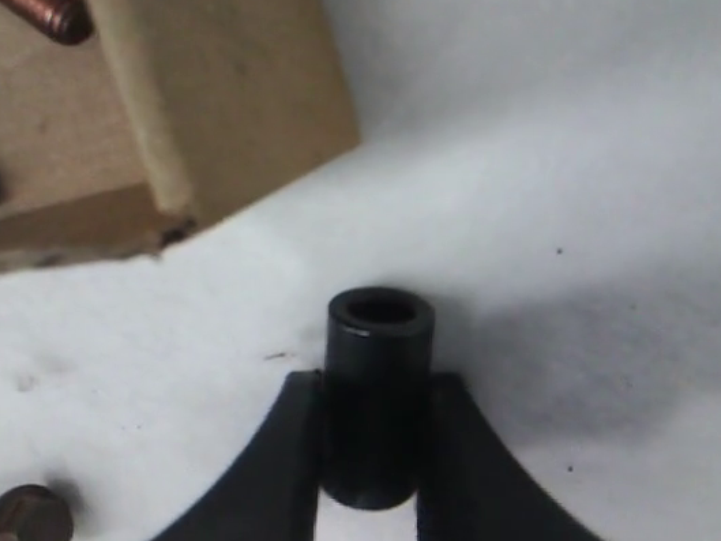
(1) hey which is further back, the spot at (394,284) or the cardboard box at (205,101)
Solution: the spot at (394,284)
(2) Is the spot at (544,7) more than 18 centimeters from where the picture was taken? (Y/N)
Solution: N
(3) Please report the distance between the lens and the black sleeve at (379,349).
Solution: 10.3 centimeters
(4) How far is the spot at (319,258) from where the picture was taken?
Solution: 11.9 centimeters
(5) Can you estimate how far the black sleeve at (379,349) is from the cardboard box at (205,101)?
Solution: 5.0 centimeters
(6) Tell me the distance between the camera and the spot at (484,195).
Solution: 10.7 centimeters
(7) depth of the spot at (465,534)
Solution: 9.1 centimeters
